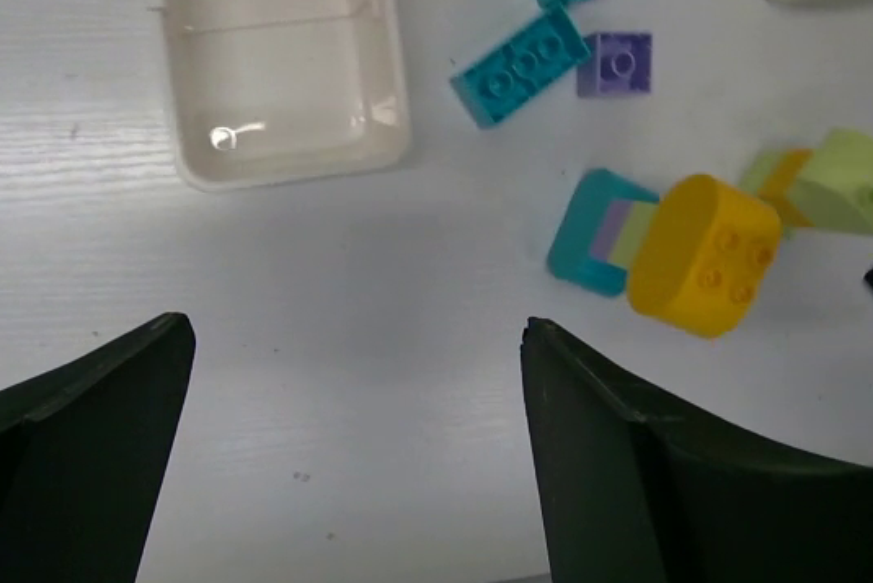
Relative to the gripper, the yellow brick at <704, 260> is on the right.
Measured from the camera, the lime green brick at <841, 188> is 30.3 centimetres away.
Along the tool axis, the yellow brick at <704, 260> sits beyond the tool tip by 7.6 centimetres.
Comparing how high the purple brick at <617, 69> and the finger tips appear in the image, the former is higher.
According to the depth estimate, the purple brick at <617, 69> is 33.4 centimetres from the camera.
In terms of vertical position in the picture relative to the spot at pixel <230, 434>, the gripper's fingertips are further up.
